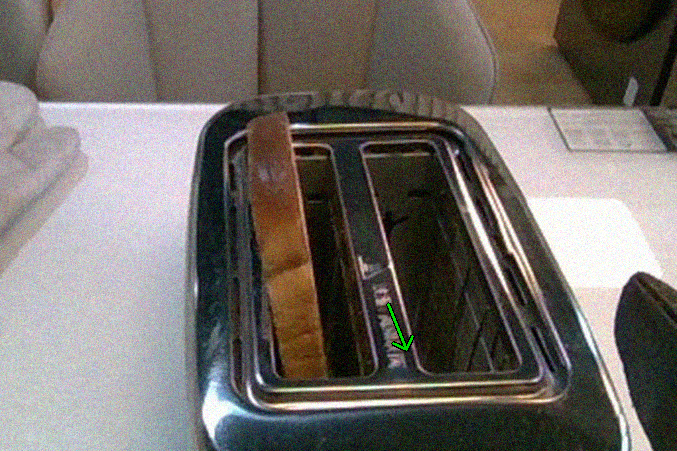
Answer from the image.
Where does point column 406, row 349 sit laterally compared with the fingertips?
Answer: 2.2in right
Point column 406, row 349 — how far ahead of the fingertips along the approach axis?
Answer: 5.1in
